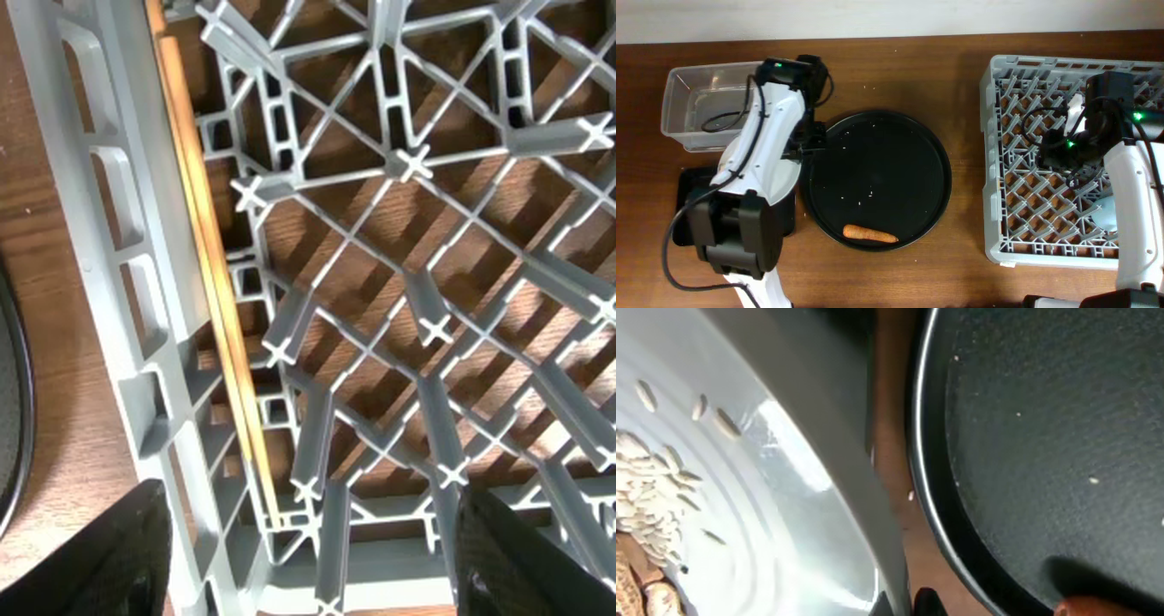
the spot at pixel (911, 571) depth from viewpoint - 0.288 m
the spot at pixel (874, 414) depth from viewpoint - 0.233 m
range to the spot at pixel (1124, 364) - 0.188 m
Euclidean the spot at pixel (931, 398)–the spot at pixel (911, 571) - 0.128 m
distance camera to the spot at pixel (931, 398) - 0.206 m
